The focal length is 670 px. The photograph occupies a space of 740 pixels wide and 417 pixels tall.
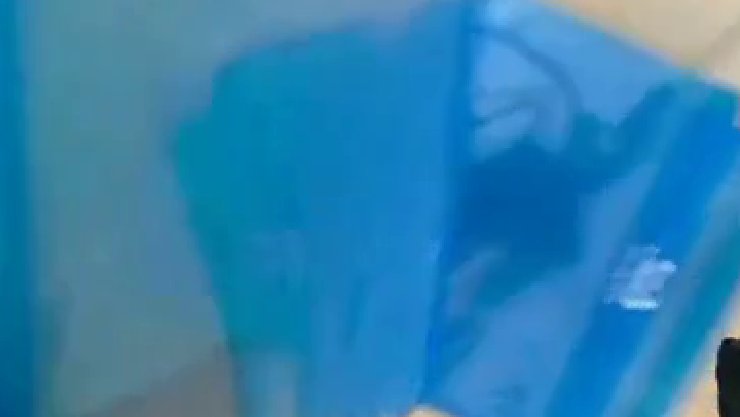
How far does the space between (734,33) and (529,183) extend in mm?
93

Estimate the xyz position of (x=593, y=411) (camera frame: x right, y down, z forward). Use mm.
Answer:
(89, 82, 257)

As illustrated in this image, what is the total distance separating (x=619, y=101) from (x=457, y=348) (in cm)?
11.1

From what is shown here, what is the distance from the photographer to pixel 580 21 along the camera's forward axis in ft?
0.783

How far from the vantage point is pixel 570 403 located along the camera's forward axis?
0.842 ft

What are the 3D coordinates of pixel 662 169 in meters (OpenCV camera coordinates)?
(0.107, -0.014, 0.238)

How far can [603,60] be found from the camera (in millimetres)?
238

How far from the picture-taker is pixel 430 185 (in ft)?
0.802

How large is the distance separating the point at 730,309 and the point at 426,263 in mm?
124

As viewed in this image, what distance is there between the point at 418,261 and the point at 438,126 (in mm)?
51

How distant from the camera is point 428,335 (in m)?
0.257

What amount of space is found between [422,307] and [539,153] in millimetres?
73

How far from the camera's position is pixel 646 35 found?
0.240 meters

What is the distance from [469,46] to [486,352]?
0.116 m

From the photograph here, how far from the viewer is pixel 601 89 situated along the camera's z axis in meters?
0.238

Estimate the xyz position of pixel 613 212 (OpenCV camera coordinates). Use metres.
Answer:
(0.090, 0.002, 0.241)

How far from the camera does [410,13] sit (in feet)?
0.759

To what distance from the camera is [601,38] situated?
0.239 metres
